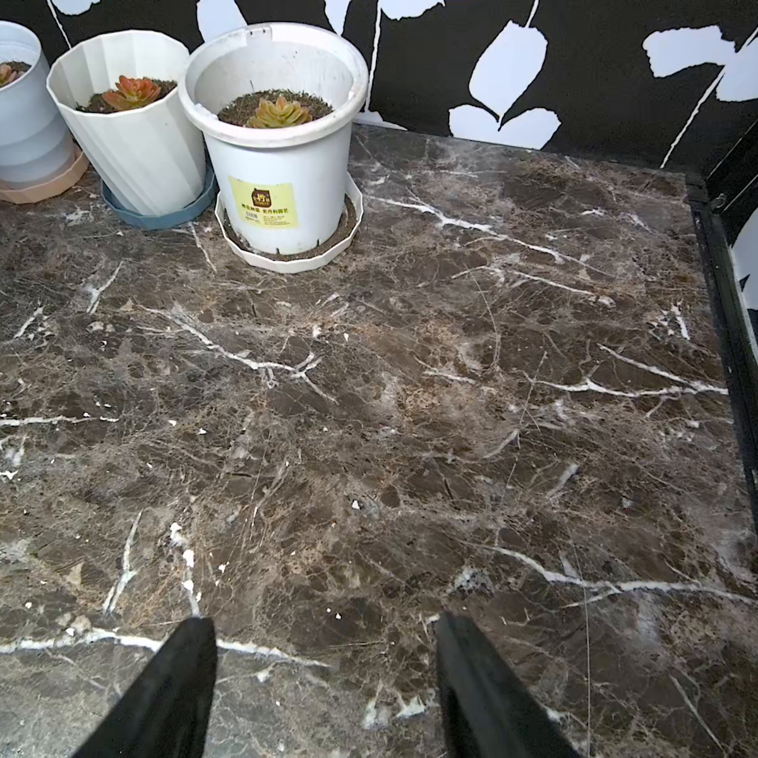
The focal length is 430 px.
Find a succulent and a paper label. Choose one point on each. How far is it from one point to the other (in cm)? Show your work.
Succulent: at (277, 114), depth ≈ 39.6 cm
Paper label: at (264, 201), depth ≈ 40.5 cm
Difference across the image ≈ 7.3 cm
Depth difference = 40.5 - 39.6 = 0.9 cm
Straight-line distance = √(difference across the image² + depth difference²) = √(7.3² + 0.9²) = 7.4 cm
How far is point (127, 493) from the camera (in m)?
0.36
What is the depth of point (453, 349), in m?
0.42
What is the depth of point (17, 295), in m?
0.45
